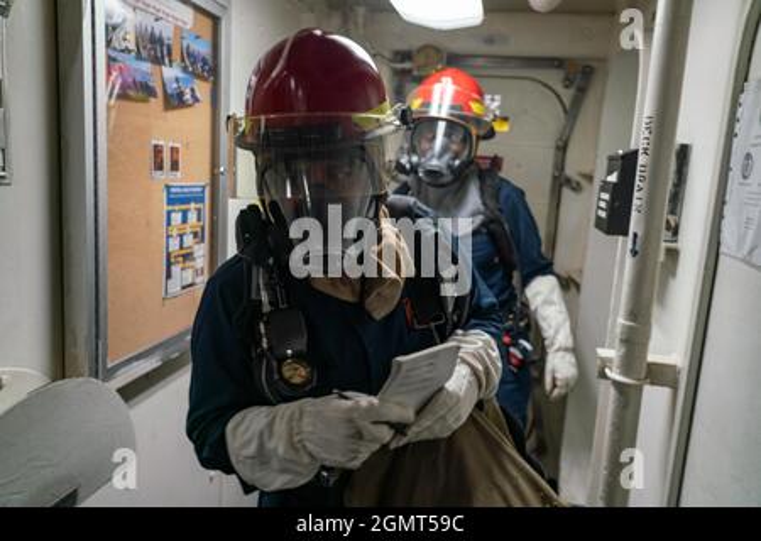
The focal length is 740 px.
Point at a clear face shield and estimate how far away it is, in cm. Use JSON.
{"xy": [320, 168], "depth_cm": 123.8}
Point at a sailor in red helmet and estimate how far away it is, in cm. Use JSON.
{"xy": [320, 323], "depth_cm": 126.8}
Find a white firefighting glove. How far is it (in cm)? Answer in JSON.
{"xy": [308, 438], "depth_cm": 116.5}
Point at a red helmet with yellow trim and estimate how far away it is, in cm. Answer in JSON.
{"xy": [318, 127], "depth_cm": 122.8}
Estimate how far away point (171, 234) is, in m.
1.747
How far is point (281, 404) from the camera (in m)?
1.213
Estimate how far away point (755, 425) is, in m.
1.266
